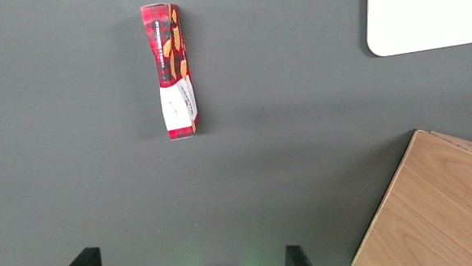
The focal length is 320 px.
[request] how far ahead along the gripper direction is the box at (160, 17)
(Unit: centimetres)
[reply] roughly 35.1 cm
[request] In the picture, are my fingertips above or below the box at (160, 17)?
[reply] below
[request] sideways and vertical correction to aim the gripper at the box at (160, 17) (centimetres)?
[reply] 6.8 cm left, 19.4 cm up
